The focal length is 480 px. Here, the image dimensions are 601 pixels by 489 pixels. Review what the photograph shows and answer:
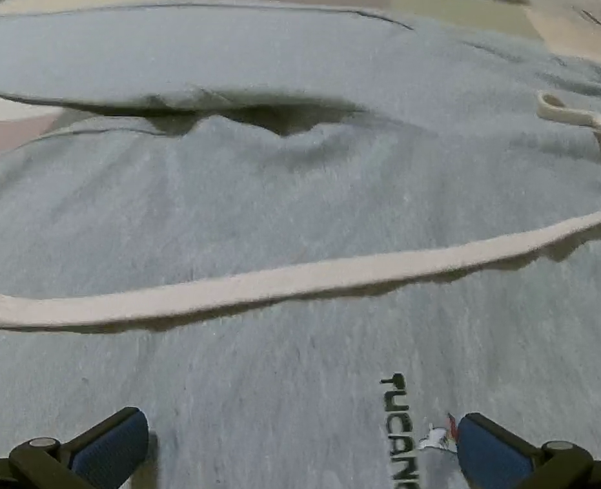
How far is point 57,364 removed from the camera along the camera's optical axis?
0.162m

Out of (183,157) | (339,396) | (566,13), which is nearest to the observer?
(339,396)

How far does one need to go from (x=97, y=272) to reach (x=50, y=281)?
0.88 inches

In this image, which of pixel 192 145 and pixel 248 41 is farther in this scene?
pixel 248 41

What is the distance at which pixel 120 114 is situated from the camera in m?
0.293

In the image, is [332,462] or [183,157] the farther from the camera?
[183,157]

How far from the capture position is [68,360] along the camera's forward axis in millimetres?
164

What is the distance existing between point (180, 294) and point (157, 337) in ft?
0.066

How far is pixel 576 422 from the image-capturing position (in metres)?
0.144

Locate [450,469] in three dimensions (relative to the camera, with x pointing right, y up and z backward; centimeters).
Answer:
(4.7, -6.9, -13.4)

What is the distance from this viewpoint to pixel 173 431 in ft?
0.475

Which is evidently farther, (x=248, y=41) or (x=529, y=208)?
(x=248, y=41)

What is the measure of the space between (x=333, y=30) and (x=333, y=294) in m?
0.287

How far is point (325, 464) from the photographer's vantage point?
0.137 meters

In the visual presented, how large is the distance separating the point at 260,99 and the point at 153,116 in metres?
0.068

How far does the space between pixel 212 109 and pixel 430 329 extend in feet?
0.578

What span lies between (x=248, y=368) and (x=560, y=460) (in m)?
0.111

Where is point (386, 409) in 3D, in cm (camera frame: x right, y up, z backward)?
(2.8, -5.4, -15.1)

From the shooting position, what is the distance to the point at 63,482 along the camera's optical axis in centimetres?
6.9

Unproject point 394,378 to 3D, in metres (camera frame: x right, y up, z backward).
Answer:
(0.032, -0.045, -0.159)

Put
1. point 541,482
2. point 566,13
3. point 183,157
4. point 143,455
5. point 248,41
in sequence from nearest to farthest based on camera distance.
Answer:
point 541,482 → point 143,455 → point 183,157 → point 248,41 → point 566,13

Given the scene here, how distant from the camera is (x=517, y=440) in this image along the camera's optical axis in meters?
0.104

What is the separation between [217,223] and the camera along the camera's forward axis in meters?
0.215
